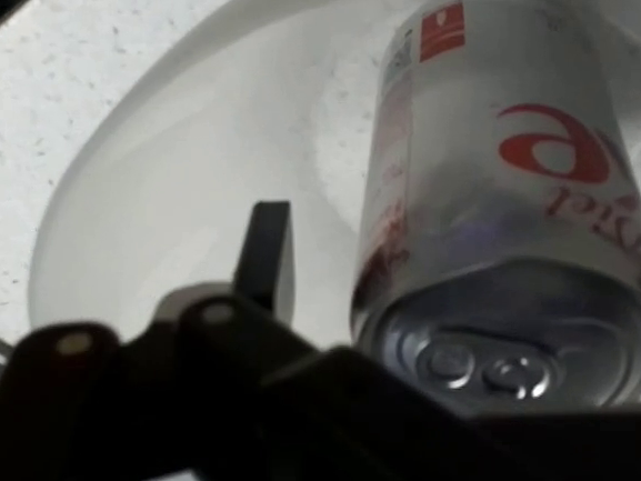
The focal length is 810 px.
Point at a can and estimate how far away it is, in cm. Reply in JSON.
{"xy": [511, 300], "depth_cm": 12.8}
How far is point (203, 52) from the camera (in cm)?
12.7
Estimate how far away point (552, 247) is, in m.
0.125
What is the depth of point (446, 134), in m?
0.151
